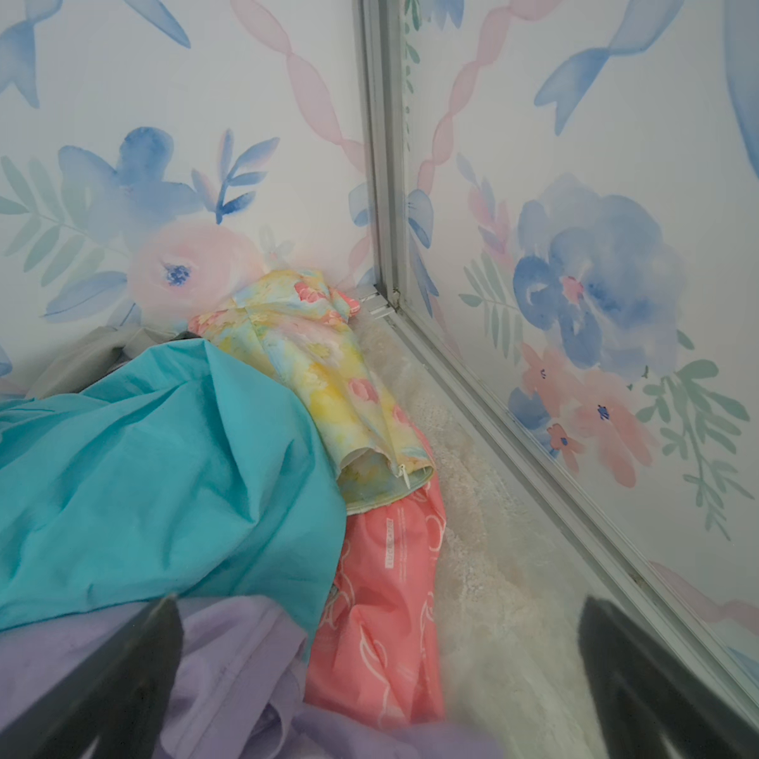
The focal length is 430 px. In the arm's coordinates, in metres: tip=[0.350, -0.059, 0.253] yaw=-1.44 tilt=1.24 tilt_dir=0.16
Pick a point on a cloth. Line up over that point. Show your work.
Cloth: at (383, 592)
Going straight down, the gripper lands at: (403, 738)
Gap right in the image ≈ -0.011 m
Gap up in the image ≈ 0.070 m
Image right, in the arm's axes = (cos(yaw), sin(yaw)) = (cos(-1.44), sin(-1.44)) = (0.130, -0.991)
Image up, in the arm's axes = (-sin(yaw), cos(yaw)) = (0.991, 0.130)
Move = gap right × image right + gap up × image up = -0.011 × (0.130, -0.991) + 0.070 × (0.991, 0.130) = (0.068, 0.020) m
New position = tip + move = (0.350, -0.059) + (0.068, 0.020) = (0.418, -0.039) m
Distance to move = √(0.068² + 0.020²) = 0.071 m
Lined up to begin with (within 0.02 m)? 0.071 ≥ 0.02, so no
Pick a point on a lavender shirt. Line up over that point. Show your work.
Lavender shirt: at (1, 678)
Going straight down, the gripper lands at: (403, 738)
Gap right in the image ≈ -0.165 m
Gap up in the image ≈ 0.012 m
Image right, in the arm's axes = (cos(yaw), sin(yaw)) = (cos(-1.44), sin(-1.44)) = (0.130, -0.991)
Image up, in the arm's axes = (-sin(yaw), cos(yaw)) = (0.991, 0.130)
Move = gap right × image right + gap up × image up = -0.165 × (0.130, -0.991) + 0.012 × (0.991, 0.130) = (-0.010, 0.165) m
New position = tip + move = (0.350, -0.059) + (-0.010, 0.165) = (0.340, 0.106) m
Distance to move = √((-0.010)² + 0.165²) = 0.165 m
Lined up to begin with (within 0.02 m)? 0.165 ≥ 0.02, so no
